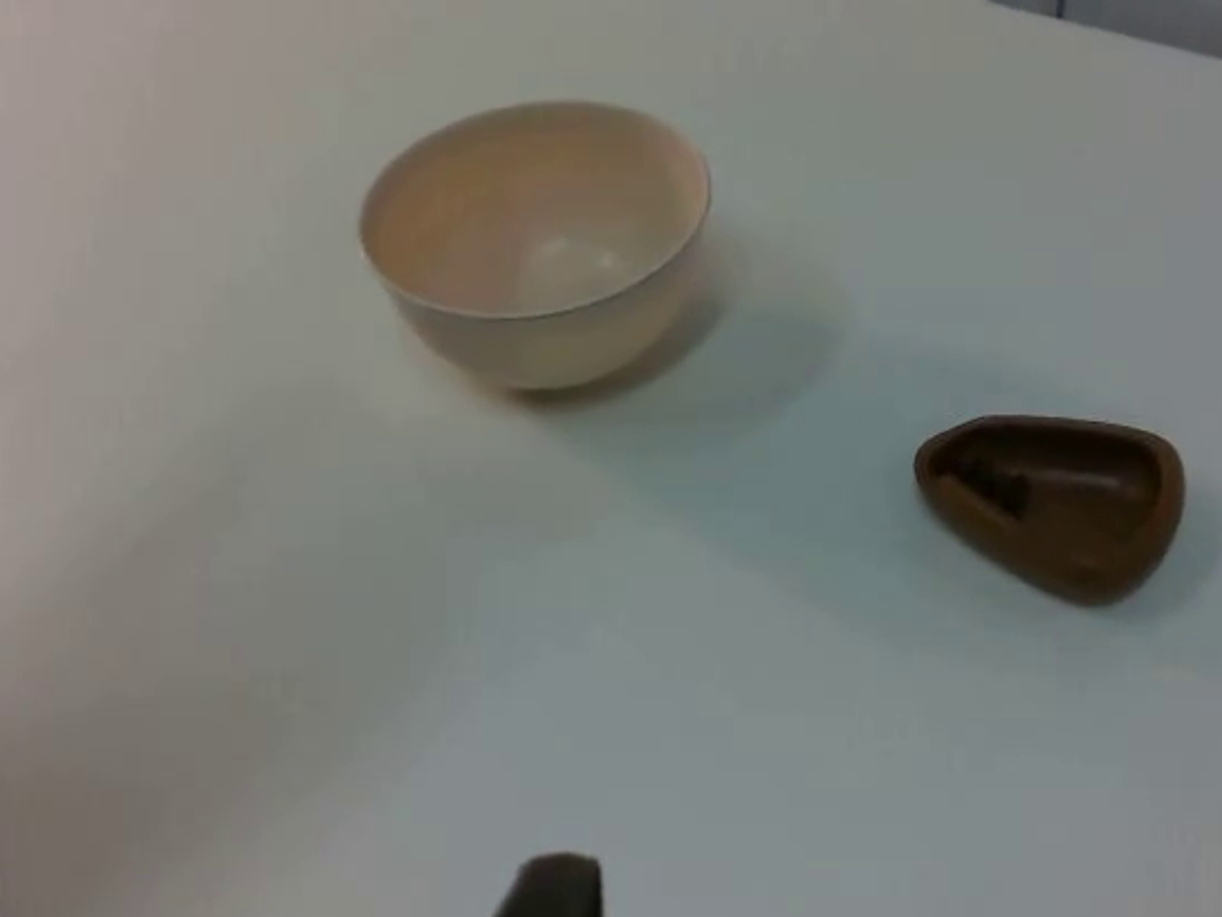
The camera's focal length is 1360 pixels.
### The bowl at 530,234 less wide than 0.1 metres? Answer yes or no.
no

